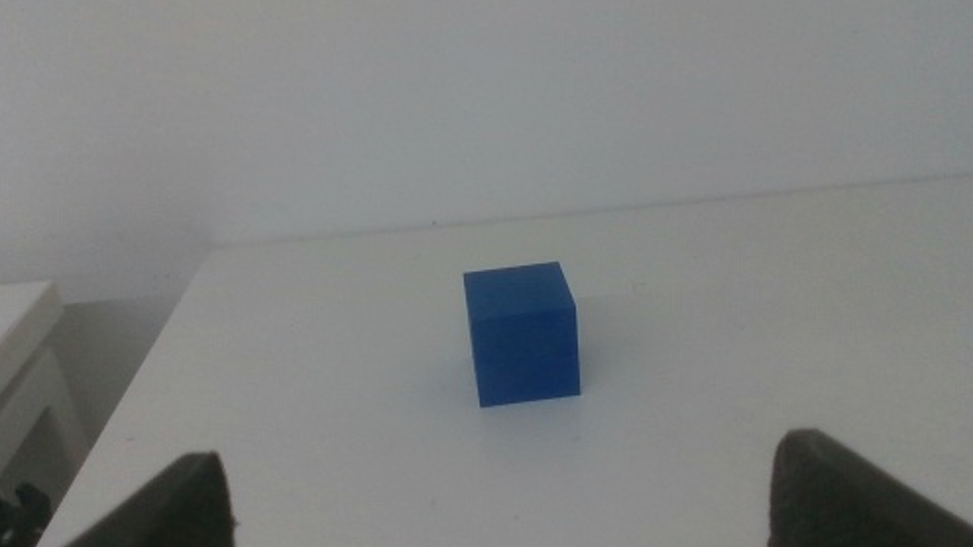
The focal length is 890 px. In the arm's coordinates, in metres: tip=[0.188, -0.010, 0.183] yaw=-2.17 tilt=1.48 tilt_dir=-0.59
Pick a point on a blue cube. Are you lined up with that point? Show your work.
Blue cube: at (521, 305)
Spot straight below the gripper: below the picture
Gap right in the picture ≈ 0.008 m
Gap up in the picture ≈ 0.276 m
Picture right, in the arm's axes = (cos(yaw), sin(yaw)) = (cos(-2.17), sin(-2.17)) = (-0.564, -0.826)
Picture up, in the arm's axes = (-sin(yaw), cos(yaw)) = (0.826, -0.564)
Move = gap right × picture right + gap up × picture up = 0.008 × (-0.564, -0.826) + 0.276 × (0.826, -0.564) = (0.223, -0.162) m
New position = tip + move = (0.188, -0.010) + (0.223, -0.162) = (0.411, -0.172) m
Length of the move = √(0.223² + (-0.162)²) = 0.276 m
Lined up (within 0.02 m)? 0.276 ≥ 0.02, so no
